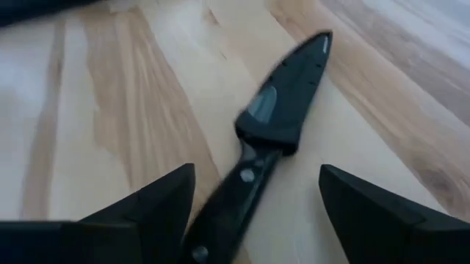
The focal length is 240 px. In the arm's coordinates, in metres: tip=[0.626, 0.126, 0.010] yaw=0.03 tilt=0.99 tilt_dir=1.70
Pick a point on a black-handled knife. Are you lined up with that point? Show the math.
Black-handled knife: at (256, 158)
Where the gripper would land if lowered straight down: (259, 174)
Gap right in the image ~ 0.000 m
Gap up in the image ~ 0.007 m
Image right, in the arm's axes = (cos(yaw), sin(yaw)) = (cos(0.03), sin(0.03)) = (1.000, 0.030)
Image up, in the arm's axes = (-sin(yaw), cos(yaw)) = (-0.030, 1.000)
Move = gap right * image right + gap up * image up = 0.000 * (1.000, 0.030) + 0.007 * (-0.030, 1.000) = (0.000, 0.007) m
New position = tip + move = (0.626, 0.126) + (0.000, 0.007) = (0.626, 0.133) m
Length of the move = sqrt(0.000**2 + 0.007**2) = 0.007 m
Lined up (within 0.02 m)? 0.007 < 0.02, so yes
